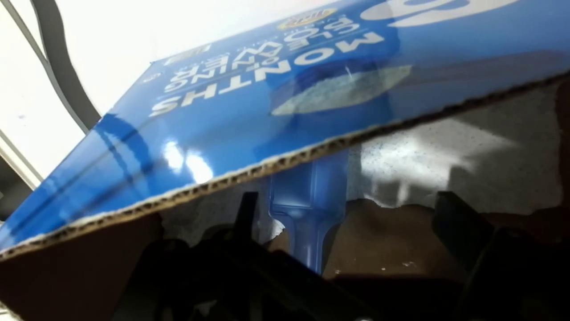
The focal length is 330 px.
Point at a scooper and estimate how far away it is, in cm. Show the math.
Pixel: (307, 200)
Endpoints: (269, 209), (344, 212)
Apparent size = sqrt((344 - 269)^2 + (212 - 209)^2) = 75 px
Actual size: about 5.8 cm
Distance from the camera = focal length * actual size / apparent size = 330 * 5.8 / 75 = 25.5 cm
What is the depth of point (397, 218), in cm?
26.9
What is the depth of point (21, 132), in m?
0.317
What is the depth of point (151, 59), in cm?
30.6
